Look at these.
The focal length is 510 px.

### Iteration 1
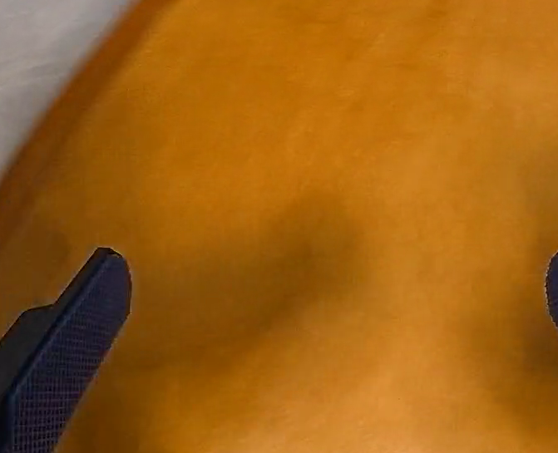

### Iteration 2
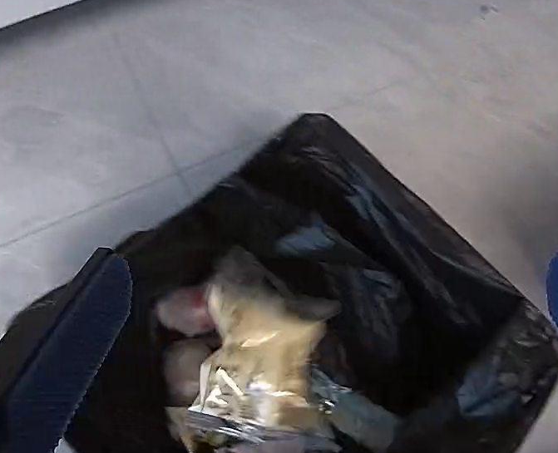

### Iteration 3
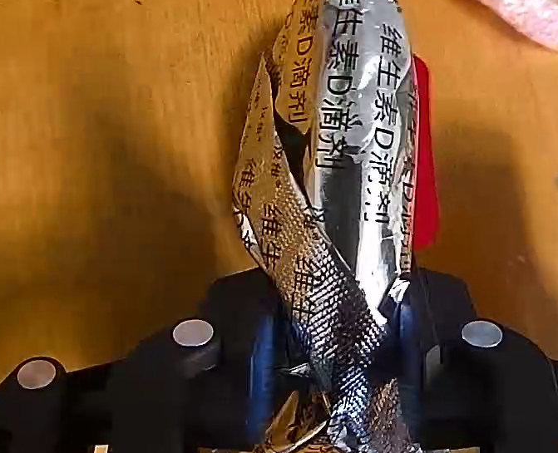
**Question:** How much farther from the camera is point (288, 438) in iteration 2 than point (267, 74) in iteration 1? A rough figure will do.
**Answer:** 281 mm.


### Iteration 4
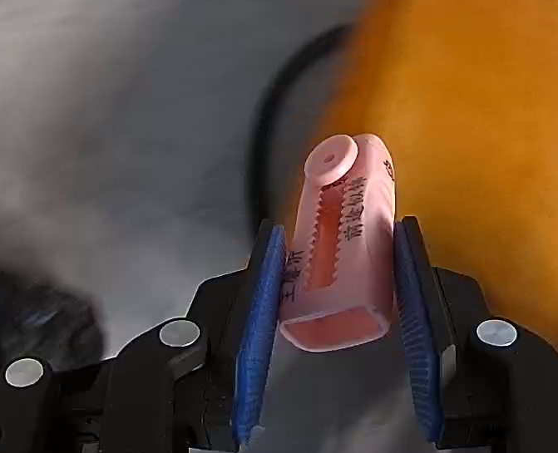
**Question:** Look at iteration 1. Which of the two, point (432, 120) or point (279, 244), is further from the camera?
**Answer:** Point (432, 120).

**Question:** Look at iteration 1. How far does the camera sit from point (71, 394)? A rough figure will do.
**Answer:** 89 mm.

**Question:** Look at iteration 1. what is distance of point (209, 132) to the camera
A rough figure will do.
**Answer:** 193 mm.

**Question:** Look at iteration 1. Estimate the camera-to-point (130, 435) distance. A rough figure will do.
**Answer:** 152 mm.

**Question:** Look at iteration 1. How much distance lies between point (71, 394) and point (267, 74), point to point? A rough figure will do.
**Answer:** 155 mm.

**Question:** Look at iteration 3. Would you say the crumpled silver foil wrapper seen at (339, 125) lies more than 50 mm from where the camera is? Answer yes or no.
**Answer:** Yes.

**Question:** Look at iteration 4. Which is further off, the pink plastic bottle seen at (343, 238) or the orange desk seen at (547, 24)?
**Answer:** The orange desk.

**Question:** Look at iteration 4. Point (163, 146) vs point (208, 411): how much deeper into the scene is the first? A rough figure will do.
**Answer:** 587 mm.

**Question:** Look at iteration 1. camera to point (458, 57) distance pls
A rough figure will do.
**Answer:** 228 mm.

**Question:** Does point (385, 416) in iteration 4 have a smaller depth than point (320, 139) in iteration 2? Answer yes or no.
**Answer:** No.

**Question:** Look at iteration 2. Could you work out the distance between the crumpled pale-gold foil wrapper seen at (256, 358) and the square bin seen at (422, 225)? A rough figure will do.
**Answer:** 203 mm.

